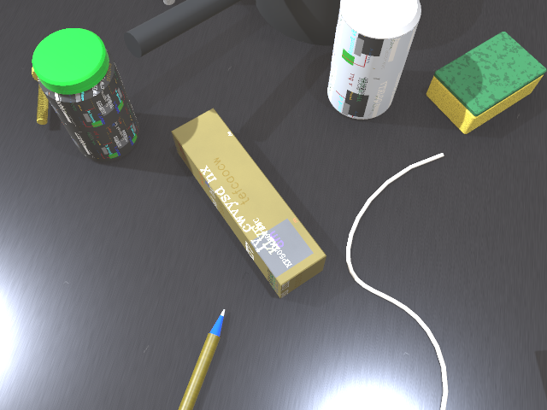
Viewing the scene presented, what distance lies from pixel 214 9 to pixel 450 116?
0.810ft

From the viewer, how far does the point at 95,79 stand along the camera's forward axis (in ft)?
1.401

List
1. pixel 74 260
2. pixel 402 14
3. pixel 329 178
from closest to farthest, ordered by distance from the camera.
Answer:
1. pixel 402 14
2. pixel 74 260
3. pixel 329 178

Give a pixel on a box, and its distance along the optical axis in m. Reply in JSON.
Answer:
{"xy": [249, 202], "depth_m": 0.465}

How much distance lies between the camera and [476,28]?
1.958 feet

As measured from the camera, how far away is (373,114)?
0.539 meters

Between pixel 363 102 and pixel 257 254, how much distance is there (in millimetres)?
180

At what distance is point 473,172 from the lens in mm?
523

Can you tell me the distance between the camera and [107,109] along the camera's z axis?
0.458m

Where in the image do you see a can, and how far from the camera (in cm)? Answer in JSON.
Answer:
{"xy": [370, 54], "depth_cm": 45.8}

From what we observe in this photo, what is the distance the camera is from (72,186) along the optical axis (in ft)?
1.690

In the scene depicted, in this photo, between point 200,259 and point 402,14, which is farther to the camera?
point 200,259

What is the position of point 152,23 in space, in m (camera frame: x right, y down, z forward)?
(-0.097, -0.145, 0.441)

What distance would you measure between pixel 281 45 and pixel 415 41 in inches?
5.61

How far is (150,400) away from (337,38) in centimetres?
33.7

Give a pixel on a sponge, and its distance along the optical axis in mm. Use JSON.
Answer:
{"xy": [485, 82], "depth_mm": 521}

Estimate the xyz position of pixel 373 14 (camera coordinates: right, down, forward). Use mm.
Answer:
(80, -152, 445)

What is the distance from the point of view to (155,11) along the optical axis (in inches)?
23.88

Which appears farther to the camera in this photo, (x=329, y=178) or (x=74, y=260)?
(x=329, y=178)

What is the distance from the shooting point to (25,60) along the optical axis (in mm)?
578
